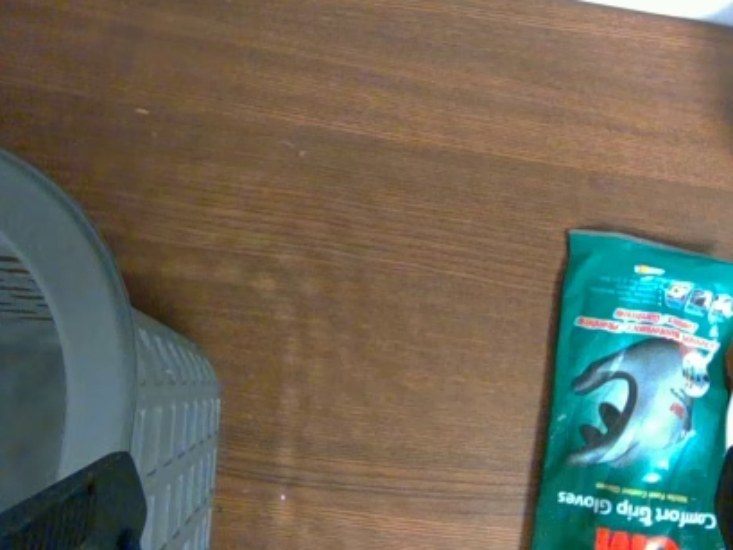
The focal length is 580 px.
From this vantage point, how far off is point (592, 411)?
40.8 centimetres
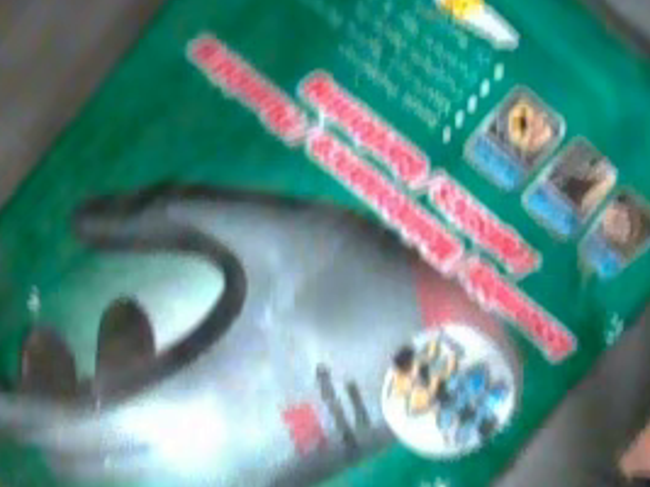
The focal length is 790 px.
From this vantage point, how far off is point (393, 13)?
18.4 centimetres
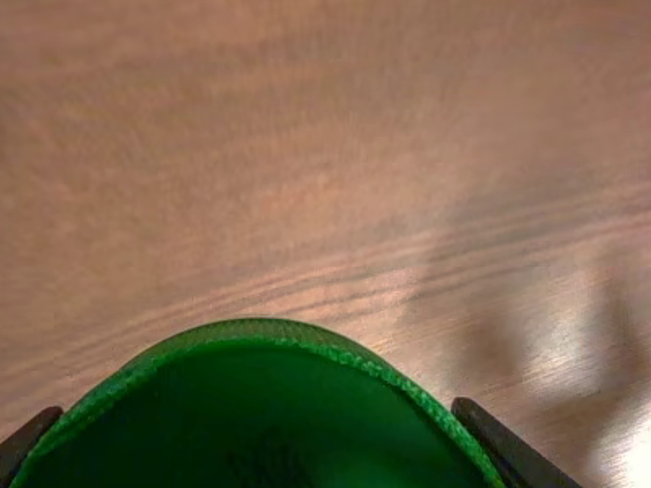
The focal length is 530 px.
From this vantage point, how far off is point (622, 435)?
36.8 centimetres
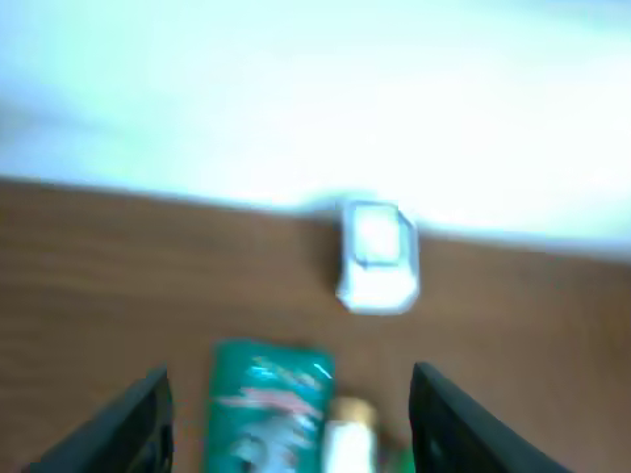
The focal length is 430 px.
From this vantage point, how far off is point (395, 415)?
53.2 centimetres
